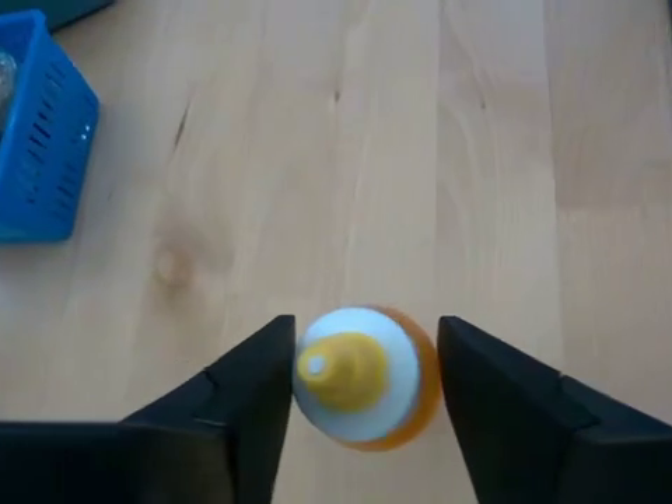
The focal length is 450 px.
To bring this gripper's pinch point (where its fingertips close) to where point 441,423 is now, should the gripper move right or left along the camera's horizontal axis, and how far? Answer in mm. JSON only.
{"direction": "right", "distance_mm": 33}

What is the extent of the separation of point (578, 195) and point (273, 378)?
0.160 metres

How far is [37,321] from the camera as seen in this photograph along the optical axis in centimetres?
23.3

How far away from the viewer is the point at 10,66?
214 millimetres

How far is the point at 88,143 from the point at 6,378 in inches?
5.28

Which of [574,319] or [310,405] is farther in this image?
[574,319]

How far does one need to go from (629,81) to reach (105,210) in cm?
25.9

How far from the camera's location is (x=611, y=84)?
0.196 meters

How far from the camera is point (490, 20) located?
219 millimetres

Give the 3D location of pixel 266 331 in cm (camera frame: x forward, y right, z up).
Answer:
(9.4, -1.5, -1.7)

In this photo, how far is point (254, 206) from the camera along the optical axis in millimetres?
221

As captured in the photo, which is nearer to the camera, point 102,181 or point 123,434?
point 123,434

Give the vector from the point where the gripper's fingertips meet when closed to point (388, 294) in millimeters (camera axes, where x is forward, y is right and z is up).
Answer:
(83, 15, 2)

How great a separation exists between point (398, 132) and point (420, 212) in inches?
1.64

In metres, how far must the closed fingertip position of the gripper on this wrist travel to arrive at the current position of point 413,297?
0.084

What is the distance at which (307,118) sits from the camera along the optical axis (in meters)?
0.228

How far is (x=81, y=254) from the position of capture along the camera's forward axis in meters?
0.238

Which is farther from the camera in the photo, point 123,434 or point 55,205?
point 55,205

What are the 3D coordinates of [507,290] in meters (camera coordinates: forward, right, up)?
(0.182, 0.068, -0.015)

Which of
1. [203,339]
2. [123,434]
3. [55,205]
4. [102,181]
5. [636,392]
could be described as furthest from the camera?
[102,181]

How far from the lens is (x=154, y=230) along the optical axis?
23.1cm

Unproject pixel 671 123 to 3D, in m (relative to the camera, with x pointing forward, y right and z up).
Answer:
(0.186, 0.136, 0.052)

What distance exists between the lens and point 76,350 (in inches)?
8.71

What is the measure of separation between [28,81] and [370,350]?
214 millimetres

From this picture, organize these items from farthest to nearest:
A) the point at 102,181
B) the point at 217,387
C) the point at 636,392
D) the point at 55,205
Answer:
1. the point at 102,181
2. the point at 55,205
3. the point at 636,392
4. the point at 217,387

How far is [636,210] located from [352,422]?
15.5 cm

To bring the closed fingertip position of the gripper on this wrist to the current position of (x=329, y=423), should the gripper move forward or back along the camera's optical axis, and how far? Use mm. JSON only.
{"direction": "back", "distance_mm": 23}
